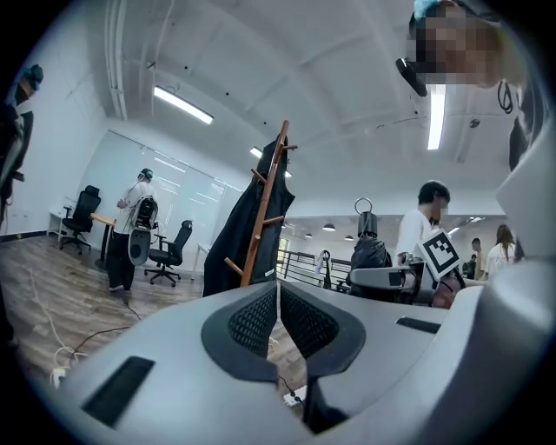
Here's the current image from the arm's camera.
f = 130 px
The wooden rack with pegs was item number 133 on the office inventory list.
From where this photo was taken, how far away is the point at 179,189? 263 centimeters
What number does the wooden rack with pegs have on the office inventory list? The wooden rack is item number 133 on the list.
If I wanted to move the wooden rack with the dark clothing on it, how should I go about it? Grip the main pole and keep it upright.
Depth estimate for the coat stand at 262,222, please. 53 centimeters
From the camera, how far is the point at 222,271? 52 centimeters
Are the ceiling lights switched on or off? Switched on
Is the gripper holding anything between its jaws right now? No, the gripper doesn't appear to be holding anything.
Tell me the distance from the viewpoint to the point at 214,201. 321 centimeters
